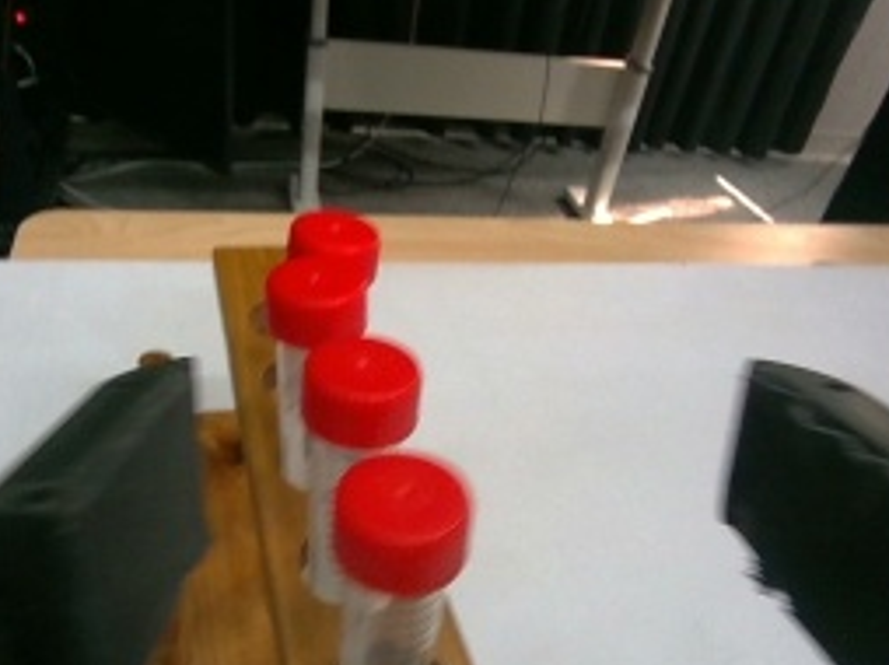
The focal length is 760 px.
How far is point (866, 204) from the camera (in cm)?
148.0
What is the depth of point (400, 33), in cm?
190.9
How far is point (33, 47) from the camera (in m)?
1.732
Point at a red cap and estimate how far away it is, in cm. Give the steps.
Pixel: (404, 509)
Opposite edges: (402, 456), (402, 593)
Apparent size = 593 − 456 = 137 px
Actual size ≈ 2.1 cm
Distance from the camera = focal length × actual size / apparent size = 760 × 2.1 / 137 = 11.6 cm
